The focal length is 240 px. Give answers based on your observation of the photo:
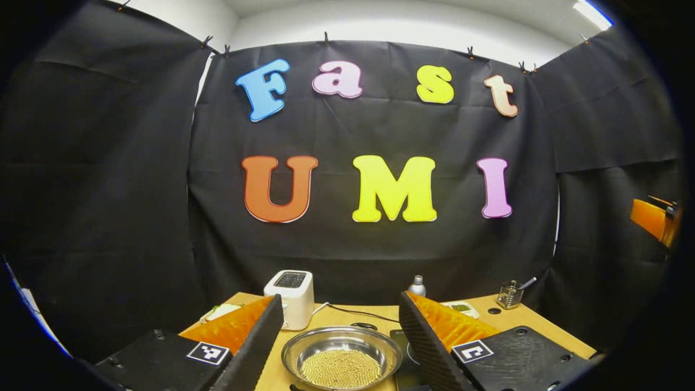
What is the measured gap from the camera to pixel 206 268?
794 mm

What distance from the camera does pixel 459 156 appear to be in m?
0.895

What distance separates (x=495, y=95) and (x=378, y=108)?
659 millimetres

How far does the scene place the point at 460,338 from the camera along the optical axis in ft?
0.252

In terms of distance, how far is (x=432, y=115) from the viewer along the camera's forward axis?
91.4 centimetres

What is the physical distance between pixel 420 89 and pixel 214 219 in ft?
3.610

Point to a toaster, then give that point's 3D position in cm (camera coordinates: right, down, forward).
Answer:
(290, 297), at (-14.6, 29.7, 53.1)

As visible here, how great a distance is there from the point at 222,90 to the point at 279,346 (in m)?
1.160

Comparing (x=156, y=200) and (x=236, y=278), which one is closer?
(x=156, y=200)

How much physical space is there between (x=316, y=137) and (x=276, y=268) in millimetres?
608

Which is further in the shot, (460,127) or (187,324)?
(460,127)

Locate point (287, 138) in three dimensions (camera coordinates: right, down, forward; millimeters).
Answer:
(-238, -258, 878)

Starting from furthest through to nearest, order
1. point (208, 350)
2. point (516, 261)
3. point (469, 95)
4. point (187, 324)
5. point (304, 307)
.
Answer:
point (469, 95), point (516, 261), point (187, 324), point (304, 307), point (208, 350)

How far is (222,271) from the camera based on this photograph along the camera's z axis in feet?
2.636

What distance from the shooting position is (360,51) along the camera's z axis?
924 mm

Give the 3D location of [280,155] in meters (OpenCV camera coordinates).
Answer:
(-0.263, -0.180, 0.872)

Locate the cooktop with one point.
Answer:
[410, 381]

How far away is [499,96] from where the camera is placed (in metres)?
0.912

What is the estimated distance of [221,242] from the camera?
816 mm
